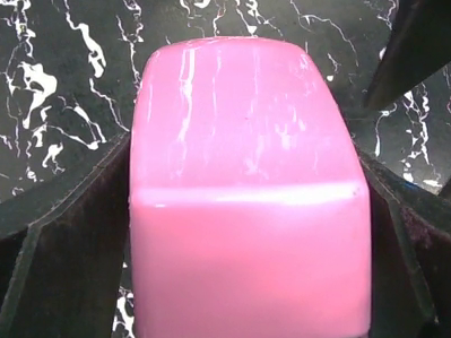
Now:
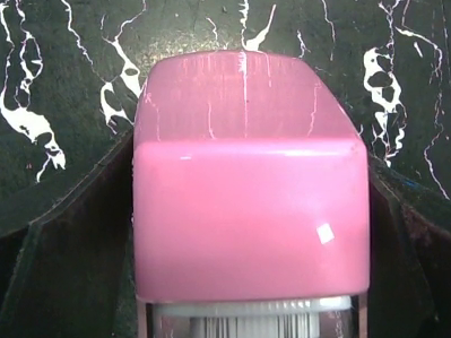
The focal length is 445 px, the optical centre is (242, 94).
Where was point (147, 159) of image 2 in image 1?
moved
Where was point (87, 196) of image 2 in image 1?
on the gripper
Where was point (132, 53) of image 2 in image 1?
hidden
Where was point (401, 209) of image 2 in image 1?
on the gripper
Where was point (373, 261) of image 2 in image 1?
on the gripper
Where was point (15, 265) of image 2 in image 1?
on the gripper
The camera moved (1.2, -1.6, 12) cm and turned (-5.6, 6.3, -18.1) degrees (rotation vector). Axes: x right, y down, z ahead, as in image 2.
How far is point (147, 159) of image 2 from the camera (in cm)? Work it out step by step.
In image 1: it moved, so can't triangulate
Estimated depth ≈ 9.8 cm
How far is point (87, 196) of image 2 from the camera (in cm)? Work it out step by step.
In image 1: it moves with the camera, so can't triangulate
Estimated depth ≈ 9.5 cm
